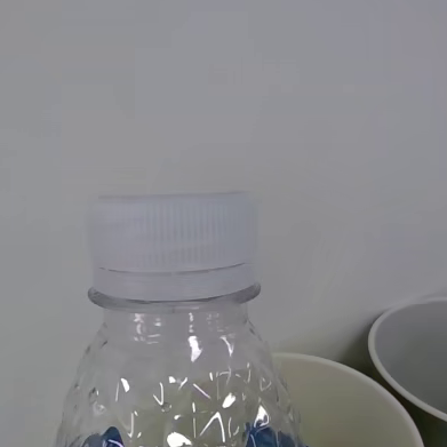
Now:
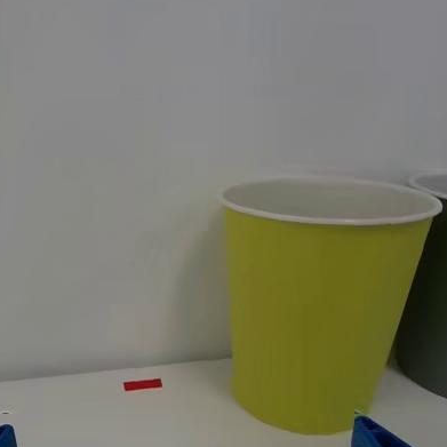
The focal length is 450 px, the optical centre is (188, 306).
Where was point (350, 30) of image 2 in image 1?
[291, 199]
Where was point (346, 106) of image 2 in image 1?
[294, 273]
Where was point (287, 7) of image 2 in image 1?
[215, 194]
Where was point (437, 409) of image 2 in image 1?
out of view
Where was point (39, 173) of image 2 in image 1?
out of view
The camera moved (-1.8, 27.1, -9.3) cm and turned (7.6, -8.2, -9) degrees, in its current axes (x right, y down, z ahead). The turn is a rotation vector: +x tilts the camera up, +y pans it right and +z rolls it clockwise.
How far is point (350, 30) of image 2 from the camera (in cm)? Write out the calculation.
In image 1: (291, 199)
Lens distortion: small
Corrected for the turn = (291, 199) rotated by (-7.6, 8.2, 9) degrees = (370, 280)
Disparity in y = 280 - 30 = 250 px
Pixels from centre = 280 - 306 = -26 px
Depth = (focal length * move down - pixels from centre * move ahead) / disparity = (450 * 27.1 - (-26) * (-9.3)) / 250 = (12195 - 241.8) / 250 = 11953.2 / 250 = 47.8 cm
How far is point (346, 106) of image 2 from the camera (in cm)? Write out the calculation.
In image 1: (294, 273)
Lens distortion: small
Corrected for the turn = (294, 273) rotated by (-7.6, 8.2, 9) degrees = (364, 356)
Disparity in y = 356 - 106 = 250 px
Pixels from centre = 356 - 306 = 50 px
Depth = (focal length * move down - pixels from centre * move ahead) / disparity = (450 * 27.1 - 50 * (-9.3)) / 250 = (12195 - (-465)) / 250 = 12660 / 250 = 50.6 cm
